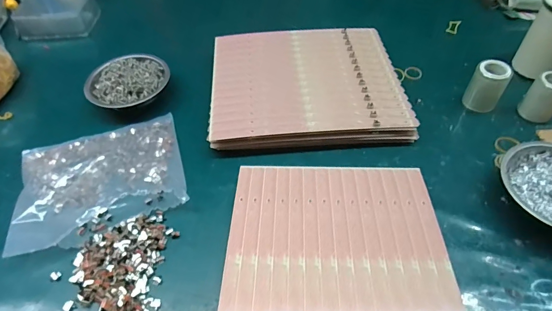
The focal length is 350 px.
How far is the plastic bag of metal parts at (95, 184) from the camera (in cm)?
45.7
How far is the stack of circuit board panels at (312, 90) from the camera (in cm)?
54.6
